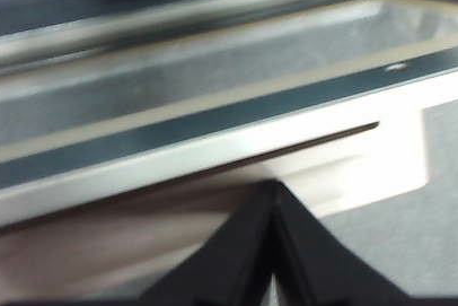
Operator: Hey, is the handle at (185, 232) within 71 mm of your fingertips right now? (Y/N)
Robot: Y
